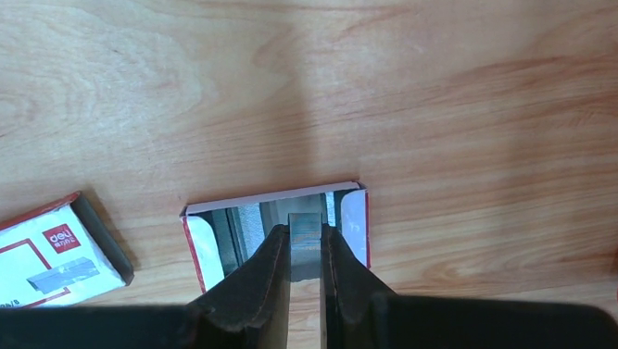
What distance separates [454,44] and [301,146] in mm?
65

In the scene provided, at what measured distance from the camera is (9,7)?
0.123m

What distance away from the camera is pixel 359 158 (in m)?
0.156

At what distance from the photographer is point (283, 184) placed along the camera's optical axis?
156 millimetres

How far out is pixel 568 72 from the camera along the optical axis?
151 millimetres

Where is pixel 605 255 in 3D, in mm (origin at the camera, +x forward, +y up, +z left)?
(188, -38, -141)

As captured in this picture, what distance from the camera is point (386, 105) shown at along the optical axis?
0.488 feet

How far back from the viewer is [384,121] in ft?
0.495

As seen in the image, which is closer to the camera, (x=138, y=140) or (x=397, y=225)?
(x=138, y=140)

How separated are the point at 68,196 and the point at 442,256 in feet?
0.512

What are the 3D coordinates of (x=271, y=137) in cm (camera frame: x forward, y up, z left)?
(14.9, 1.4, 1.4)

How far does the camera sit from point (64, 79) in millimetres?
133

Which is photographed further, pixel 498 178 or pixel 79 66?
pixel 498 178

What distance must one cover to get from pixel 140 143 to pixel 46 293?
70 millimetres

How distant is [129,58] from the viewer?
5.23 inches

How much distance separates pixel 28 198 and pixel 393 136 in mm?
140

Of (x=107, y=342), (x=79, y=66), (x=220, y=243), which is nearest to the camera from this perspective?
(x=107, y=342)

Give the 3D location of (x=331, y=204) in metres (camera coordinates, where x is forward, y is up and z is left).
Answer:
(0.155, -0.012, -0.009)

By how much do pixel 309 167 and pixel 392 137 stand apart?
0.034 meters

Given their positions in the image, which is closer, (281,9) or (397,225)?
(281,9)

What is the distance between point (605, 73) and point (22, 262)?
231mm

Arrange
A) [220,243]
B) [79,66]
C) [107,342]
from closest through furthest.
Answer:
1. [107,342]
2. [79,66]
3. [220,243]

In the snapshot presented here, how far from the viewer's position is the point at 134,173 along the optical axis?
0.485 feet
